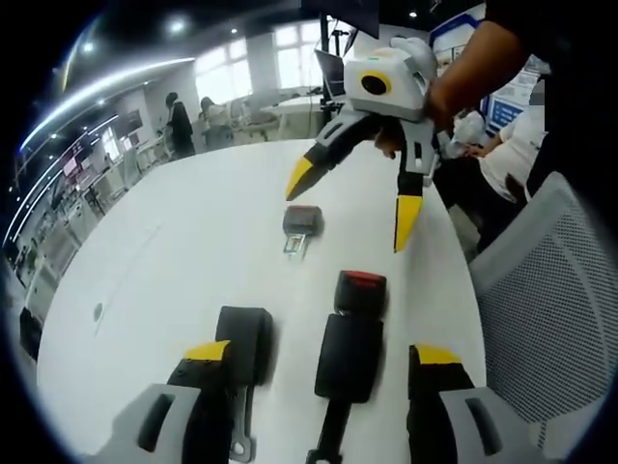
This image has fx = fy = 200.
> Between the spot at pixel (315, 367) and the spot at pixel (313, 301), which is nearer the lens?
The spot at pixel (315, 367).
> Between the spot at pixel (310, 310) and the spot at pixel (336, 99), which is nearer the lens?
The spot at pixel (310, 310).
> Between the spot at pixel (179, 195) and the spot at pixel (191, 173), which is nearer the lens?
The spot at pixel (179, 195).
> What's the depth to the spot at pixel (282, 97)?
3590mm.
> How far would I have to move to get from the spot at pixel (191, 173) to the spot at pixel (313, 301) in a straight line?
583mm.
